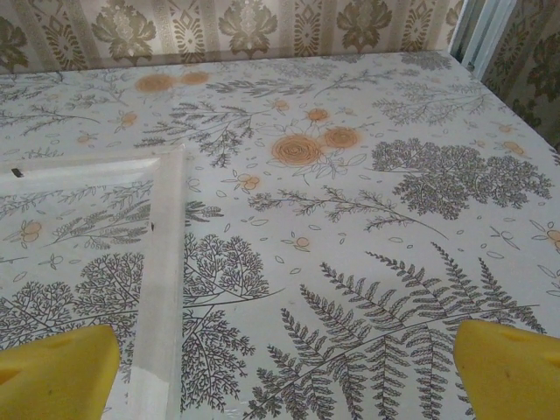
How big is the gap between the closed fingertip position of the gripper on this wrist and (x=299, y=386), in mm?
79

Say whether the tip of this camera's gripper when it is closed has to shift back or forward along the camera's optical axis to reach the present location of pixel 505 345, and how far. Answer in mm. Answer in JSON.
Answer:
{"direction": "back", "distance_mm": 19}

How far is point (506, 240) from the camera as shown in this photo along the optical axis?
21.6 cm

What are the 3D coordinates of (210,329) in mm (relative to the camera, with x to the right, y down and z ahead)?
(-37, 62, 176)

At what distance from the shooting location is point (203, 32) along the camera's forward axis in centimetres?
40.0

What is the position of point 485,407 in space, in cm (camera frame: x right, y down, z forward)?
(4.9, 4.8, 8.2)

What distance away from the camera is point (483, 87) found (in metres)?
0.35

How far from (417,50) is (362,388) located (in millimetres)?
440

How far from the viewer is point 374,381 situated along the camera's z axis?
0.522 feet

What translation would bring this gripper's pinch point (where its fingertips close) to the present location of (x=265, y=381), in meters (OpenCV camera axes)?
(-0.009, 0.045, 0.066)

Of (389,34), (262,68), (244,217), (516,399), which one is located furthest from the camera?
(389,34)

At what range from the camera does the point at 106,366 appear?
0.09 m

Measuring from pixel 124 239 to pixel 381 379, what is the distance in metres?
0.17

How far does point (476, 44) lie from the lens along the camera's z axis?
427 mm

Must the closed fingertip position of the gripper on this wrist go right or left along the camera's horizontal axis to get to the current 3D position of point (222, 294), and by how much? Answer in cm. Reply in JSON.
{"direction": "left", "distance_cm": 3.4}

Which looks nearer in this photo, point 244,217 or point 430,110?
point 244,217

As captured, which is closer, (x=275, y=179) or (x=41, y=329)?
(x=41, y=329)

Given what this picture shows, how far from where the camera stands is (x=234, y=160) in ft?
0.88

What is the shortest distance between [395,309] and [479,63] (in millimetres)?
407

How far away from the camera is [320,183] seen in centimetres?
25.1

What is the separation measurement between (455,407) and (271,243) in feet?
0.41

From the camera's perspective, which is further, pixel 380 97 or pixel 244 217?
pixel 380 97

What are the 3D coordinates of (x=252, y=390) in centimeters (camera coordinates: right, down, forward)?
(-1.4, 8.3, 15.6)

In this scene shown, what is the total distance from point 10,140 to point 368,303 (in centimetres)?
31.3

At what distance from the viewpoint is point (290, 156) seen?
0.893 feet

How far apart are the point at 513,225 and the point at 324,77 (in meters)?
0.23

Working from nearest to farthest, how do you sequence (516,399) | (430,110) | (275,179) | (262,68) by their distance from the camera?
(516,399) → (275,179) → (430,110) → (262,68)
